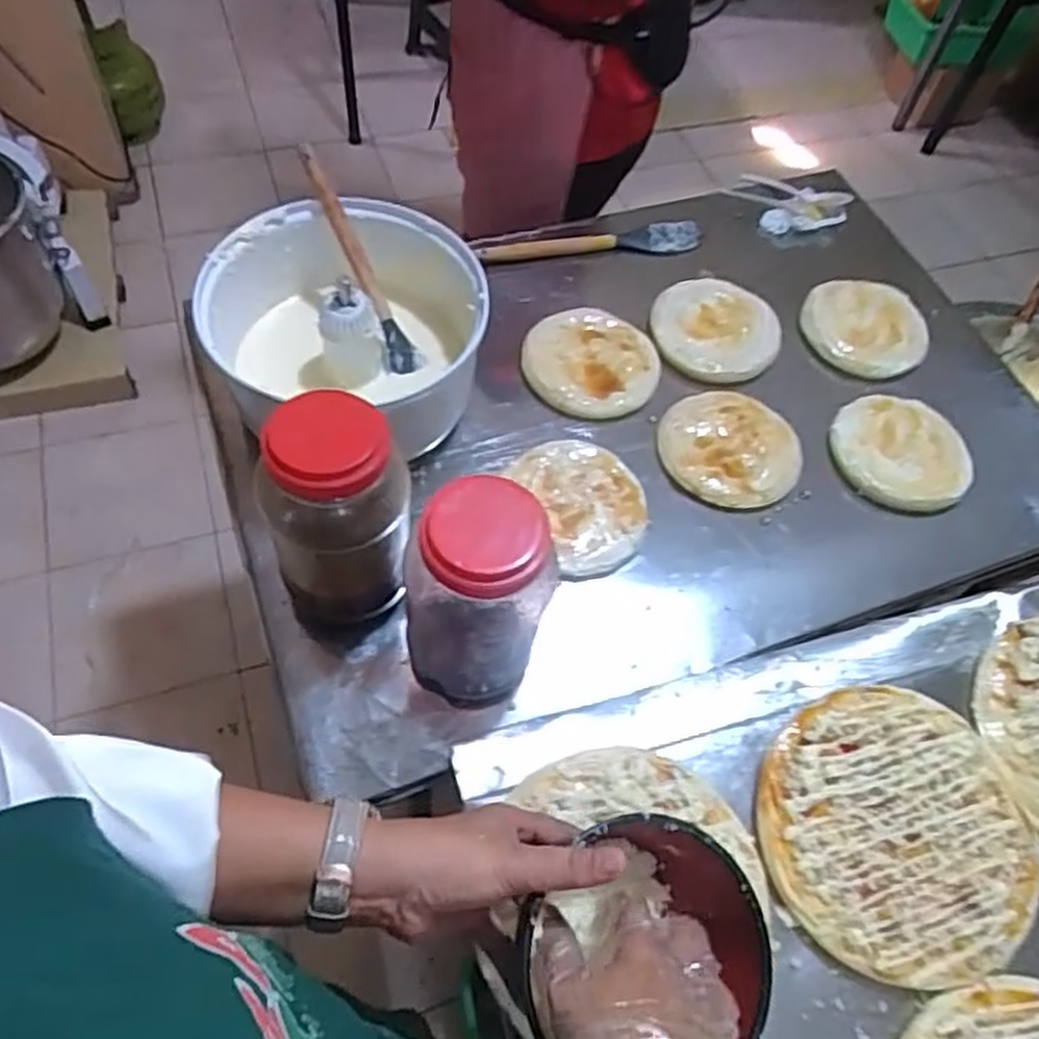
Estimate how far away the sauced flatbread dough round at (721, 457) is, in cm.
86.3
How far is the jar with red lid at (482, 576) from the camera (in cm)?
63.4
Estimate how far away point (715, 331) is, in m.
0.937
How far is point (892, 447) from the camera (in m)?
0.877
